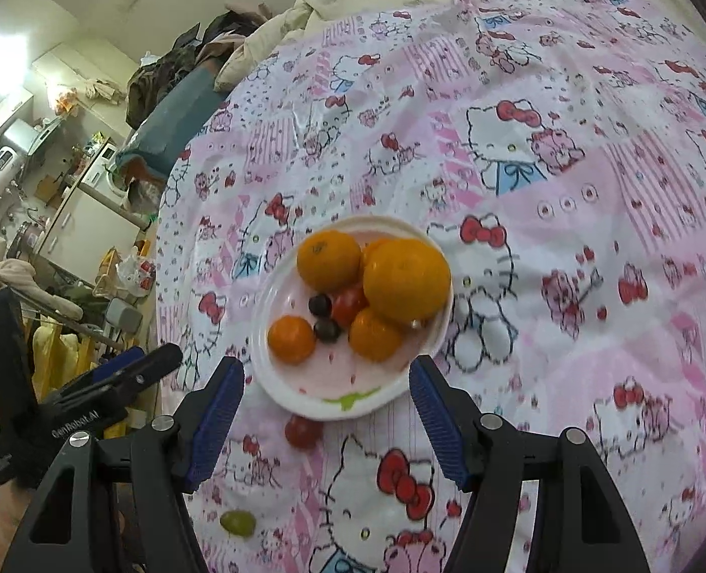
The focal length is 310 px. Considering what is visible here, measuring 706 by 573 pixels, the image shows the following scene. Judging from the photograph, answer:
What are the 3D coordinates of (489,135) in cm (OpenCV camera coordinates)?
(14.7, -15.8, 27.8)

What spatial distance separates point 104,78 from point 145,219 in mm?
1570

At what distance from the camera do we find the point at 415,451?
0.197 metres

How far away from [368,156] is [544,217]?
0.205m

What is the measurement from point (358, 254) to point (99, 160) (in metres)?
2.906

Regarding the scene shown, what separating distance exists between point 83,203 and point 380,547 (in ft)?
9.300

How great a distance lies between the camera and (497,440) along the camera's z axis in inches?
2.73

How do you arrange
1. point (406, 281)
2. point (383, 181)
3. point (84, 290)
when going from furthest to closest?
point (84, 290) > point (383, 181) > point (406, 281)

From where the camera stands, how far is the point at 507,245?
22.3 cm

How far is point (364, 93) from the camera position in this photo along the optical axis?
0.407 m

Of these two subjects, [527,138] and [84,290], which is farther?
[84,290]

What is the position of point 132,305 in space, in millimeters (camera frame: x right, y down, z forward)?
(-1491, 139, 1731)

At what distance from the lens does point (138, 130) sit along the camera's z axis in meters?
0.449

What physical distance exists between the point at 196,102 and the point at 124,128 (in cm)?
253.8

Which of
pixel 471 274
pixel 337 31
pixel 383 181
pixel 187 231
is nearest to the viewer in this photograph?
pixel 471 274

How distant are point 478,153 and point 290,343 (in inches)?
10.29

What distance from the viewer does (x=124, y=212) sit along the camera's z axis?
82.27 inches

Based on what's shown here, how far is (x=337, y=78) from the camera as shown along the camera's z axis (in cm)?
45.5

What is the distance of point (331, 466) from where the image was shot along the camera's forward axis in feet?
0.749

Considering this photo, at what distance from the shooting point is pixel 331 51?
0.493 metres

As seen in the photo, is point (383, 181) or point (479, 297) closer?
point (479, 297)

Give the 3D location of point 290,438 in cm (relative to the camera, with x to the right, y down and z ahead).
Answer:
(-5.1, 12.9, 23.7)
